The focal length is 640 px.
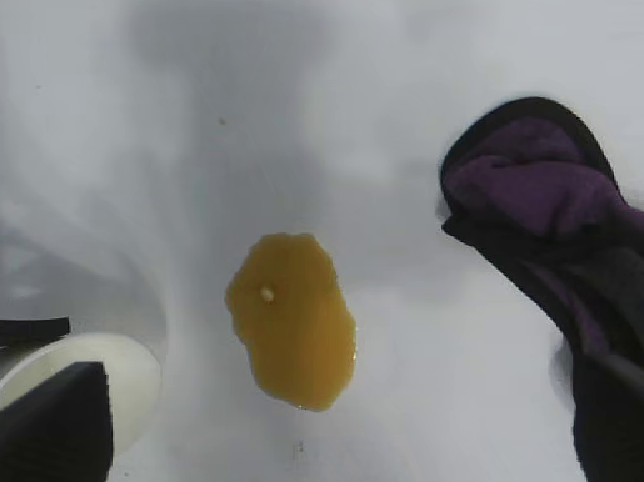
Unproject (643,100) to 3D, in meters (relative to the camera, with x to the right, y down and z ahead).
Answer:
(0.120, -0.052, 0.239)

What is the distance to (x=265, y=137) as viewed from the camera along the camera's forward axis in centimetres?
29.5

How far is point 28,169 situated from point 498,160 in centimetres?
24.4

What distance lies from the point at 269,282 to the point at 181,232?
52mm

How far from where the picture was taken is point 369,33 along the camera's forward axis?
277 mm

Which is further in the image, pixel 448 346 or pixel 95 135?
pixel 95 135

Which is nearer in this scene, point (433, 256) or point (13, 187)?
point (433, 256)

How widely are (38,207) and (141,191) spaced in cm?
6.5

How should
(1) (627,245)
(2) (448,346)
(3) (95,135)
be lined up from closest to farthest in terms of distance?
1. (1) (627,245)
2. (2) (448,346)
3. (3) (95,135)

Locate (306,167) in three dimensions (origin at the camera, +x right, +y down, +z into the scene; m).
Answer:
(-0.007, -0.033, 0.288)

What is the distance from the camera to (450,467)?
0.877 ft

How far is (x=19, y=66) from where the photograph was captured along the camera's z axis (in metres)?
0.35

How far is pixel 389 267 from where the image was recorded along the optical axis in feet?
0.90

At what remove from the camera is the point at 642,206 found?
239 mm

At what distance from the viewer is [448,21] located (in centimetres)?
26.5

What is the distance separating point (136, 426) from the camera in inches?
12.70

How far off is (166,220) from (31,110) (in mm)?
101

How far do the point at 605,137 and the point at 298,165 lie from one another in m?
0.13

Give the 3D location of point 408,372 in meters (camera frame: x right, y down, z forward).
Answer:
(0.037, 0.056, 0.273)

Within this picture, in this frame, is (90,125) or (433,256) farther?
(90,125)

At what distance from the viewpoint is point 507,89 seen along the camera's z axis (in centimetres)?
25.7

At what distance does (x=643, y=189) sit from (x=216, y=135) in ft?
0.60

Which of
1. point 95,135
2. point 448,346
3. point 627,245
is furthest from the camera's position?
point 95,135
